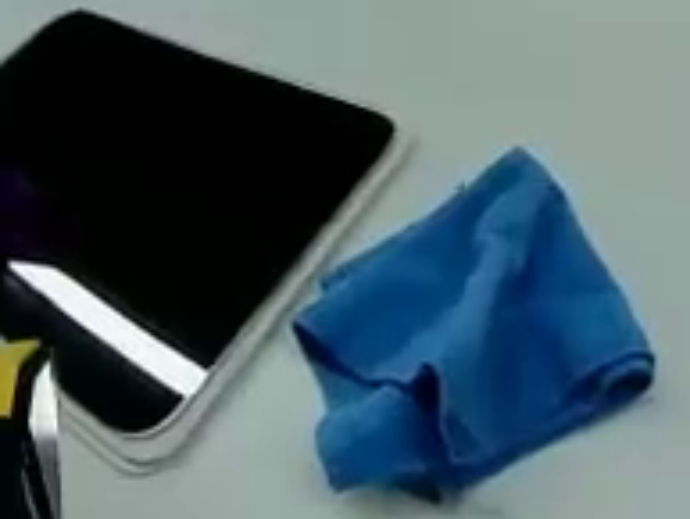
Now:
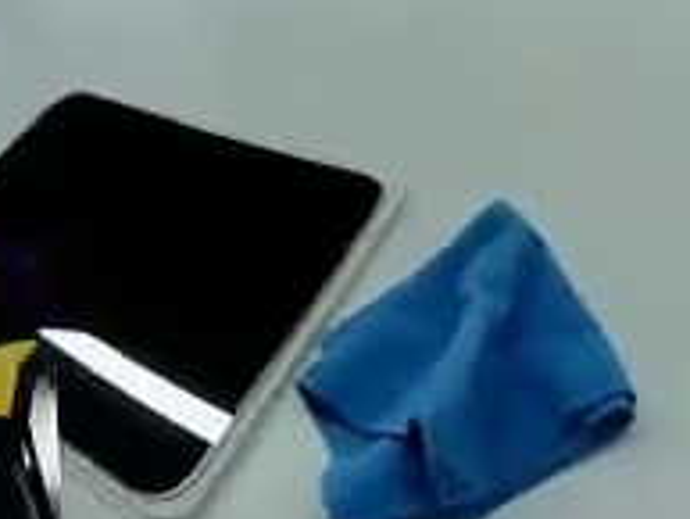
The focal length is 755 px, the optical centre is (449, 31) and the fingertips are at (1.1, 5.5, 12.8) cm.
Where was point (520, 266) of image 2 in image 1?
[539, 217]
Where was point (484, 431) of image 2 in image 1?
[495, 386]
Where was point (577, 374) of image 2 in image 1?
[591, 333]
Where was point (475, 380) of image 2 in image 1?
[489, 331]
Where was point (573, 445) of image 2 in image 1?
[585, 407]
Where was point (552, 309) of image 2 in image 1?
[568, 264]
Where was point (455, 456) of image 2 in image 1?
[467, 411]
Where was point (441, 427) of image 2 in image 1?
[455, 379]
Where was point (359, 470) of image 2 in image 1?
[357, 420]
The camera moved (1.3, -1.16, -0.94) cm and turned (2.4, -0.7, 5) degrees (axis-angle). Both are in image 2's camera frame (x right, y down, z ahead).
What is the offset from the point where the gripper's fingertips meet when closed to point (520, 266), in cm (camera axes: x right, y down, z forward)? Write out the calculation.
In image 1: (539, 217)
Lens distortion: small
Without the rotation = (539, 217) rotated by (-2.4, 0.7, -5) degrees = (567, 242)
Disparity in x = 567 − 520 = 47 px
Pixels from centre = 567 − 449 = 118 px
Depth = (focal length × move right − pixels from centre × move ahead) / disparity = (755 × 1.3 − 118 × (-0.94)) / 47 = (981.5 − (-110.92)) / 47 = 1092.42 / 47 = 23.2 cm
Right of the camera ≈ 2.2 cm
Down from the camera ≈ 7.5 cm
From the fingertips = (right, down, depth) − fingertips = (2.2, 7.5, 23.2) − (1.1, 5.5, 12.8) = (1.1, 2.0, 10.4) cm
Would closing now pinch that exact spot? no
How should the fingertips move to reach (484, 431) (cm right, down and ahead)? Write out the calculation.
In image 1: (495, 386)
Lens distortion: large, but it has little effect on this depth
Without the rotation = (495, 386) rotated by (-2.4, 0.7, -5) degrees = (538, 420)
Disparity in x = 538 − 484 = 54 px
Pixels from centre = 538 − 449 = 89 px
Depth = (focal length × move right − pixels from centre × move ahead) / disparity = (755 × 1.3 − 89 × (-0.94)) / 54 = (981.5 − (-83.66)) / 54 = 1065.16 / 54 = 19.7 cm
Right of the camera ≈ 1.0 cm
Down from the camera ≈ 11.6 cm
From the fingertips = (right, down, depth) − fingertips = (1.0, 11.6, 19.7) − (1.1, 5.5, 12.8) = (-0.1, 6.1, 6.9) cm
Would closing now pinch that exact spot? no
